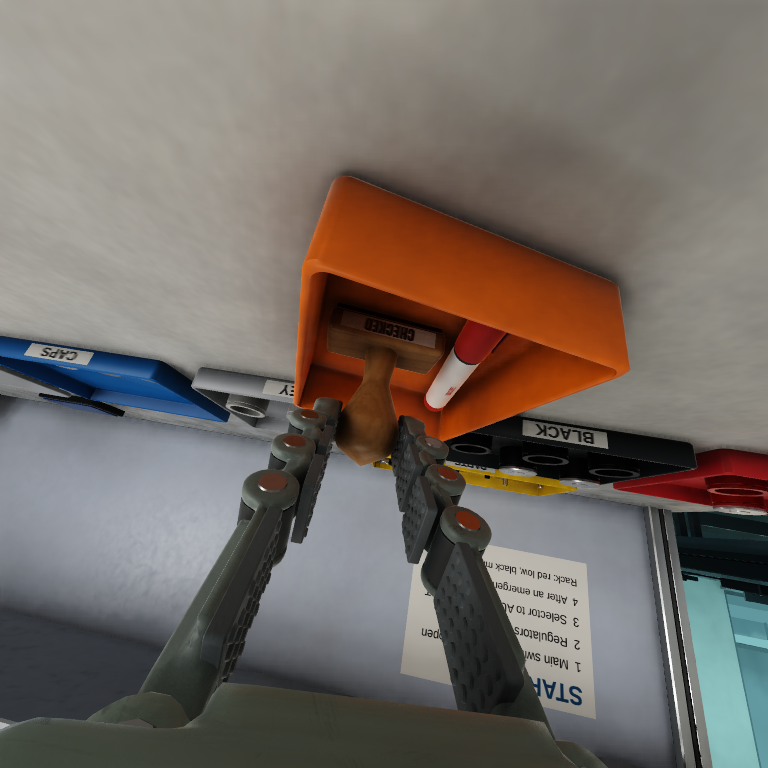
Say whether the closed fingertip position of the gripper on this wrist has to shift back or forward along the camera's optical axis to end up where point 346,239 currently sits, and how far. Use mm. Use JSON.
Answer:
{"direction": "back", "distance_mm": 51}

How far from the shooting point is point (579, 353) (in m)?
0.109

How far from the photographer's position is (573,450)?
335 mm

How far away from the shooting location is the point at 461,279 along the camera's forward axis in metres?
0.103

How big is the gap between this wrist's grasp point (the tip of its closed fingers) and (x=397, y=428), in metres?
0.017

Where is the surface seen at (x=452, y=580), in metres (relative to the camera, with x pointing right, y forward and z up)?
(0.018, 0.083, -0.051)

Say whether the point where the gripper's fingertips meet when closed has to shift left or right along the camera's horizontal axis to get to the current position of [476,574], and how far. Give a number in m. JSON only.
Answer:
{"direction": "right", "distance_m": 0.031}

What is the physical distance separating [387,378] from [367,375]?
10mm

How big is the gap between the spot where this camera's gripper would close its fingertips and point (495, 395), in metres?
0.090

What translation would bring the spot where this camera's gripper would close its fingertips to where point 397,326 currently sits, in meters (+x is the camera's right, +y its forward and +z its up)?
(0.015, 0.018, 0.058)

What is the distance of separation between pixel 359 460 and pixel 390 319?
7.4 cm

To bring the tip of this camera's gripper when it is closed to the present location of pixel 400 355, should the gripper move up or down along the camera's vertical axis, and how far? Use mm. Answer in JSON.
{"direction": "up", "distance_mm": 44}

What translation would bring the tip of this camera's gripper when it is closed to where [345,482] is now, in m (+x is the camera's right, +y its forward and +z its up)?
(-0.068, 0.480, -0.166)

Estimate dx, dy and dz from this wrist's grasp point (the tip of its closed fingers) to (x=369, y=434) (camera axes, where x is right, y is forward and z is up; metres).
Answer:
(0.002, -0.005, 0.006)

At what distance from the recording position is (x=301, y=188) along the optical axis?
0.376 ft

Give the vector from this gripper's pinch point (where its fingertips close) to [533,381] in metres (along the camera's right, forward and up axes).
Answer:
(0.084, 0.014, 0.029)

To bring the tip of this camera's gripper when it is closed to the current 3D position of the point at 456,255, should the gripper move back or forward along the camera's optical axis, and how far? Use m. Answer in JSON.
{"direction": "back", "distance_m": 0.041}

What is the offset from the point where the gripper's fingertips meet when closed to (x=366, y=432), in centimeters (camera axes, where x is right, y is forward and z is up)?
(0.0, -0.5, 0.6)

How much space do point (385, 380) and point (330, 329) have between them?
38 millimetres

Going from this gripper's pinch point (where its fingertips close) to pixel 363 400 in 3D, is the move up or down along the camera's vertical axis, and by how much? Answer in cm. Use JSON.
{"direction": "up", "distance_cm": 2.0}
